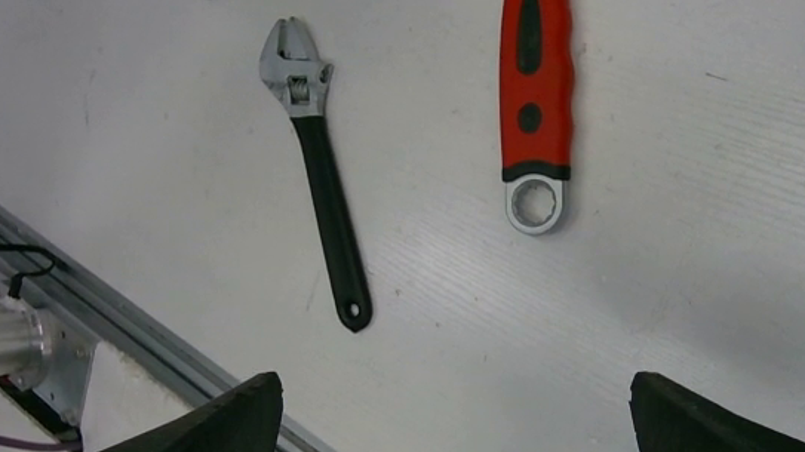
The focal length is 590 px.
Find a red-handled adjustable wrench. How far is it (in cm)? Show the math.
Pixel: (537, 71)
Opposite edges: (501, 85), (572, 85)
Apparent size = 572 - 501 = 71 px
Physical size ≈ 3.4 cm
Depth = focal length × physical size / apparent size = 590 × 3.4 / 71 = 28.3 cm
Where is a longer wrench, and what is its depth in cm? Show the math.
Pixel: (294, 71)
Opposite edges: (280, 20), (371, 303)
Apparent size = √((371 - 280)² + (303 - 20)²) = 297 px
Physical size ≈ 17.9 cm
Depth = focal length × physical size / apparent size = 590 × 17.9 / 297 = 35.6 cm
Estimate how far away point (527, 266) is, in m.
0.296
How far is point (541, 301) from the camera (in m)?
0.294
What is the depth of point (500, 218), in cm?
30.1
